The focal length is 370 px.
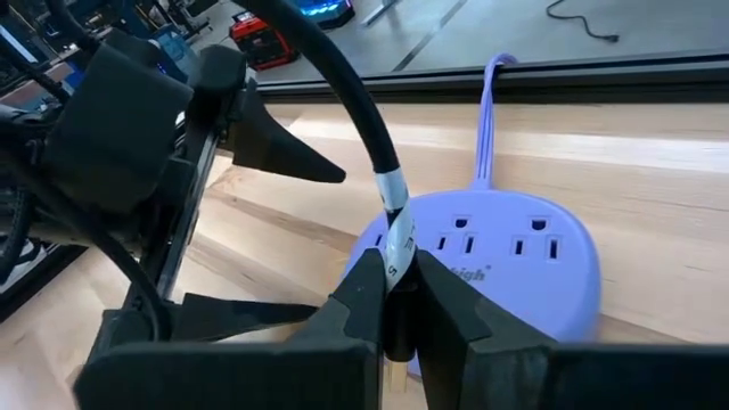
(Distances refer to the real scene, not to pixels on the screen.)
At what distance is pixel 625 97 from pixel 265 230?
0.831ft

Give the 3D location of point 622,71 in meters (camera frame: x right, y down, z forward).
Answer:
(0.152, -0.077, 0.213)

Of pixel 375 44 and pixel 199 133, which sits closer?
pixel 199 133

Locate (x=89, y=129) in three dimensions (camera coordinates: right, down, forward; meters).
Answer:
(-0.092, -0.025, 0.124)

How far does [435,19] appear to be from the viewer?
234.5 cm

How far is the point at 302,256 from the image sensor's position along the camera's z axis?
0.243m

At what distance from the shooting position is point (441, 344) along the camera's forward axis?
0.072 meters

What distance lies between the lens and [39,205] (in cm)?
14.9

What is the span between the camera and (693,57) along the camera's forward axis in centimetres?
19.7

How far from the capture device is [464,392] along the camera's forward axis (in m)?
0.062

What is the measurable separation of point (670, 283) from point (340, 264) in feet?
0.518

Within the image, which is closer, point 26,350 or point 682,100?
point 682,100

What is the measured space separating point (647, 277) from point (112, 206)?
218mm

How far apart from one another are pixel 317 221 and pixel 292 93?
0.724 feet

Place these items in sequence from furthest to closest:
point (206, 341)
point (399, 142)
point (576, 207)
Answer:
point (399, 142) > point (576, 207) > point (206, 341)

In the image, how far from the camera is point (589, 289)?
0.128 meters

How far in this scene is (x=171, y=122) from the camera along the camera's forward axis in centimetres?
13.6

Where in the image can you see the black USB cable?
[362,108]

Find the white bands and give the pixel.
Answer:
(394,242)

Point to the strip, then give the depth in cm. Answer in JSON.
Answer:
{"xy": [501, 256], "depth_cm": 14.9}
